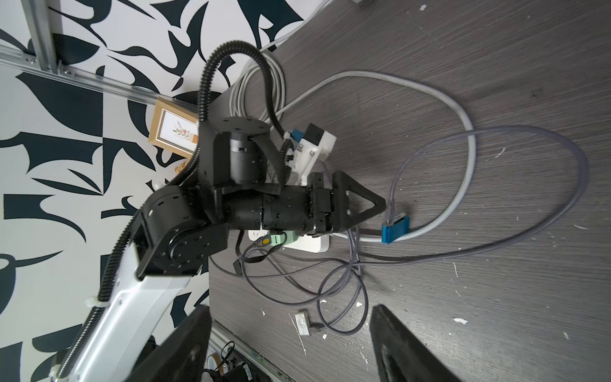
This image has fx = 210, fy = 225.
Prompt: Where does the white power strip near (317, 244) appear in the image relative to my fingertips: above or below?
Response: In the image, the white power strip near (317, 244) is above the fingertips.

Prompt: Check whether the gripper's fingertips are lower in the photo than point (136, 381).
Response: No.

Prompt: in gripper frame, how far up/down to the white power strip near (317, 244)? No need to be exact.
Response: The gripper's vertical error to the white power strip near (317, 244), expressed in its own frame, is 6 in down.

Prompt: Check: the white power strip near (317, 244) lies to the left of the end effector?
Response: No

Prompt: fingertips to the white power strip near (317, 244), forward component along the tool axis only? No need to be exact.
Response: The remaining forward travel before the fingers are even with the white power strip near (317, 244) is 10 in.

